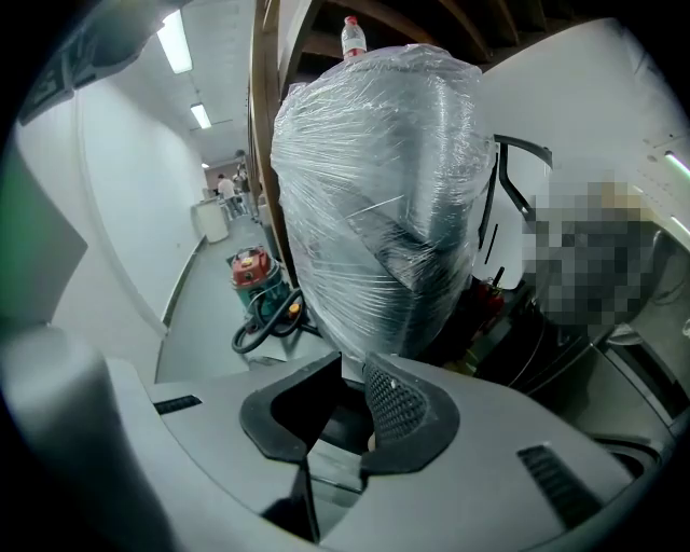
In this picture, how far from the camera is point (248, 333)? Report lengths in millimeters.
904 mm
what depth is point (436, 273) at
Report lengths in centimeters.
31.6 cm
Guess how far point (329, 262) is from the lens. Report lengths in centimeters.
43.0 cm
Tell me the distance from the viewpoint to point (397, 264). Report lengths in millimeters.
309 mm
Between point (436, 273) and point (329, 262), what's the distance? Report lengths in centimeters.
26.2 cm
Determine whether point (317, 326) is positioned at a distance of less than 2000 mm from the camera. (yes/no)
yes
